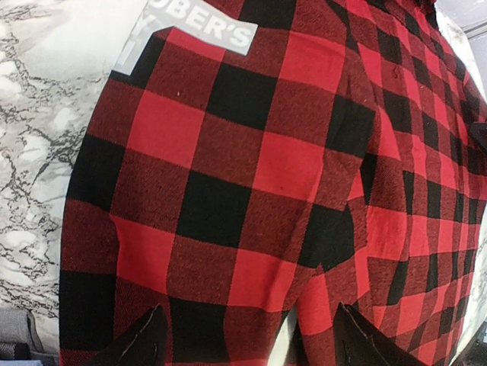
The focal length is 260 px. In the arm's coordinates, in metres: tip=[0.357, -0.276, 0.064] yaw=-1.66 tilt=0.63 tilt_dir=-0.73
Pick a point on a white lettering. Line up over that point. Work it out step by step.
White lettering: at (196, 18)
Where the gripper would land: (215, 285)
Error right in the picture ≈ -0.014 m
Error up in the picture ≈ 0.172 m
Picture right, in the arm's axes = (cos(yaw), sin(yaw)) = (cos(-1.66), sin(-1.66)) = (-0.089, -0.996)
Picture up, in the arm's axes = (-sin(yaw), cos(yaw)) = (0.996, -0.089)
Move = error right · picture right + error up · picture up = -0.014 · (-0.089, -0.996) + 0.172 · (0.996, -0.089) = (0.173, -0.001) m
New position = tip + move = (0.357, -0.276) + (0.173, -0.001) = (0.530, -0.277) m
Length of the move = √(0.173² + (-0.001)²) = 0.173 m
Already lined up (within 0.02 m)? 0.173 ≥ 0.02, so no
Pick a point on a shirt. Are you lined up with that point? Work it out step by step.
Shirt: at (305, 171)
Where the gripper would land: (215, 285)
Error right in the picture ≈ 0.052 m
Error up in the picture ≈ 0.066 m
Picture right, in the arm's axes = (cos(yaw), sin(yaw)) = (cos(-1.66), sin(-1.66)) = (-0.089, -0.996)
Picture up, in the arm's axes = (-sin(yaw), cos(yaw)) = (0.996, -0.089)
Move = error right · picture right + error up · picture up = 0.052 · (-0.089, -0.996) + 0.066 · (0.996, -0.089) = (0.061, -0.058) m
New position = tip + move = (0.357, -0.276) + (0.061, -0.058) = (0.418, -0.334) m
Length of the move = √(0.061² + (-0.058)²) = 0.084 m
Lined up (within 0.02 m)? 0.084 ≥ 0.02, so no
